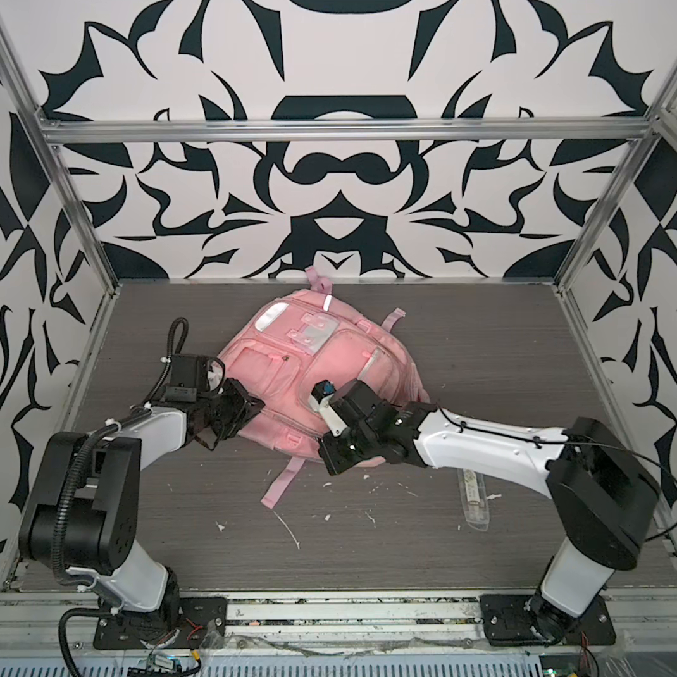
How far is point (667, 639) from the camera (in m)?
0.746
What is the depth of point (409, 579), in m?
0.802
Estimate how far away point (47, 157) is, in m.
0.979
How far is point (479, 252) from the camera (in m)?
1.234
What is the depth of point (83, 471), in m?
0.444
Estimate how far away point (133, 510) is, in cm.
50.3
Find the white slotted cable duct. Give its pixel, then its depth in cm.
(107, 675), 71.3 cm
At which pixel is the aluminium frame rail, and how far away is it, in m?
(3, 624), 0.766 m
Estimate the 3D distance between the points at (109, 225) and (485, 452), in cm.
99.8
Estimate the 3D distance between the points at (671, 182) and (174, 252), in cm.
106.8
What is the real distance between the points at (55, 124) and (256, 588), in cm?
93.4
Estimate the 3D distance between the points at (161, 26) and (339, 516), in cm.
91.3
